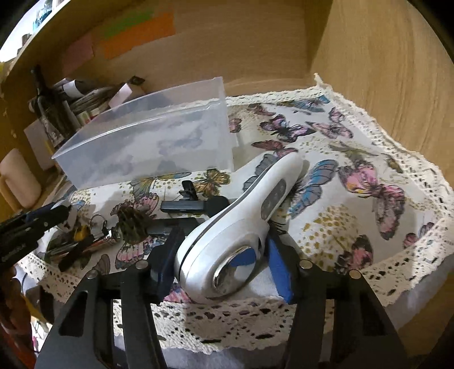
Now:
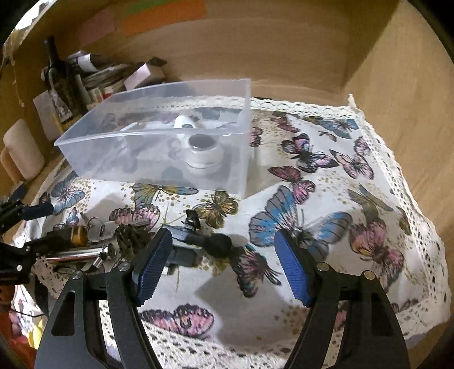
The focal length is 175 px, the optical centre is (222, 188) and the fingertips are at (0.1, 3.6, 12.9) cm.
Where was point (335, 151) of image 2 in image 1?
[311, 122]
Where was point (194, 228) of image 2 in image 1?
[192, 196]
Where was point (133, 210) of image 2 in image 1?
[133, 201]
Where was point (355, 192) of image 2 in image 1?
[337, 146]
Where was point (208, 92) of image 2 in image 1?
[187, 99]
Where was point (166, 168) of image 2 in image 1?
[159, 163]
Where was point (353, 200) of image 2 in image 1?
[335, 150]
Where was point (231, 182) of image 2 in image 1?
[220, 161]
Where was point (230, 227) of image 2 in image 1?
[226, 194]
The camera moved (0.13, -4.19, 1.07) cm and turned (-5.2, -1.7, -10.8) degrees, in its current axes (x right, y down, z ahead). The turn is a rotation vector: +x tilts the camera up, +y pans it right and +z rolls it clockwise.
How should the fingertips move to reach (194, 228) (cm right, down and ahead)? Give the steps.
Same point in image 1: (192, 196)
Lens distortion: small
With the camera's turn undone = (192, 196) rotated by (5.2, 1.7, 10.8) degrees = (198, 175)
Parallax in y = 175 - 228 = -53 px
Pixels from centre = 175 - 188 = -13 px
Depth = (focal length * move down - pixels from centre * move ahead) / parallax = (175 * (-4.19) - (-13) * 1.07) / (-53) = (-733.25 - (-13.91)) / (-53) = -719.34 / (-53) = 13.6 cm
Right of the camera ~ -2.3 cm
Down from the camera ~ 3.2 cm
From the fingertips = (right, down, depth) - fingertips = (-2.3, 3.2, 13.6) - (0.1, 3.6, 12.9) = (-2.4, -0.4, 0.7) cm
Between the fingers? maybe
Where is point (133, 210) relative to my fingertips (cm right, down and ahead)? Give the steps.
Same point in image 1: (133, 201)
Lens distortion: noticeable, but triangulation still works here
With the camera's turn undone = (133, 201) rotated by (5.2, 1.7, 10.8) degrees = (140, 169)
Parallax in y = 169 - 210 = -41 px
Pixels from centre = 169 - 188 = -19 px
Depth = (focal length * move down - pixels from centre * move ahead) / parallax = (175 * (-4.19) - (-19) * 1.07) / (-41) = (-733.25 - (-20.33)) / (-41) = -712.92 / (-41) = 17.4 cm
Right of the camera ~ -9.8 cm
Down from the camera ~ 2.4 cm
From the fingertips = (right, down, depth) - fingertips = (-9.8, 2.4, 17.4) - (0.1, 3.6, 12.9) = (-9.9, -1.2, 4.5) cm
Between the fingers? no
